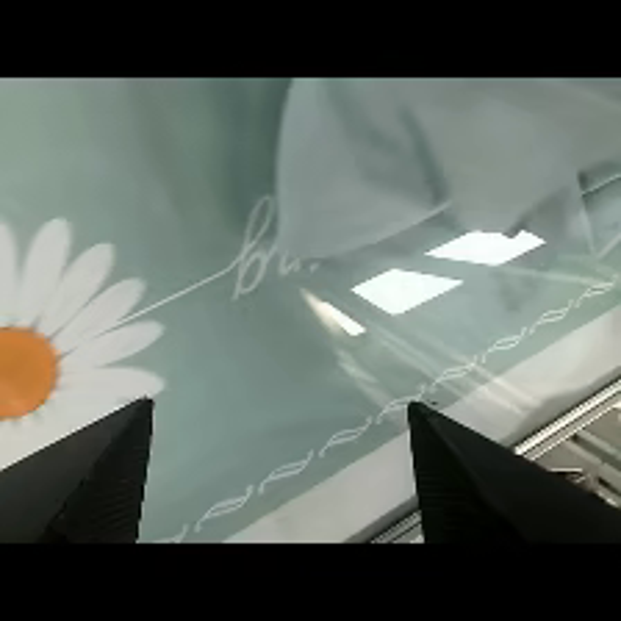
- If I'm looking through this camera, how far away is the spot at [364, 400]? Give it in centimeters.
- Its depth is about 33.8 cm.
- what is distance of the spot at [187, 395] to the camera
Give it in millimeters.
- 291 mm or so.
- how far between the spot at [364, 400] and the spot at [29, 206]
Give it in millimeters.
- About 183 mm.
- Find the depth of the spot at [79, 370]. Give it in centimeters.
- Close to 26.5 cm.
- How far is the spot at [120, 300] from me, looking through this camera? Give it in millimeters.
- About 264 mm.
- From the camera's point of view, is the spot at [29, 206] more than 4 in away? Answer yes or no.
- Yes
